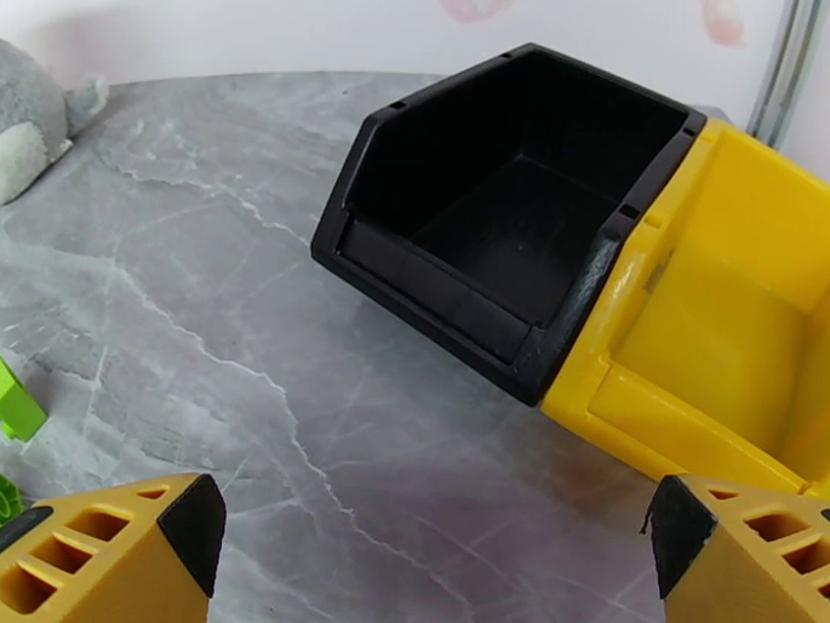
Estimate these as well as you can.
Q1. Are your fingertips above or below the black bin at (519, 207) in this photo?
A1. below

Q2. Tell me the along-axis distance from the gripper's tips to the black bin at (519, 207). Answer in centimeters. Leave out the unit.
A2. 22.0

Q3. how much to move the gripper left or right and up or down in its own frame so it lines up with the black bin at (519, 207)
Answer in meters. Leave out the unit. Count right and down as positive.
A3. [0.048, 0.025]

